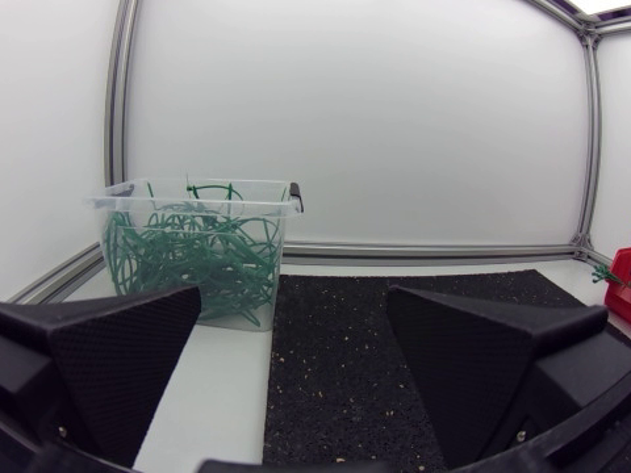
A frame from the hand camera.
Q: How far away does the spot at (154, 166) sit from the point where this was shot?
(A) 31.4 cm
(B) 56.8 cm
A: (B)
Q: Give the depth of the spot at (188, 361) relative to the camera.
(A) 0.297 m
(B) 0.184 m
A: (A)
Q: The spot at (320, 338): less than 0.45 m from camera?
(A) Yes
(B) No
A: (A)
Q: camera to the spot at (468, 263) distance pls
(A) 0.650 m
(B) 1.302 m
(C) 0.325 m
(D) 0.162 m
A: (A)
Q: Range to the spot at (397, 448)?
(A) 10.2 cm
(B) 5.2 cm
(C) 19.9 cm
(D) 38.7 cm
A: (C)
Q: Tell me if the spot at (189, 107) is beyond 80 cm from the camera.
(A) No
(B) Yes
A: (A)
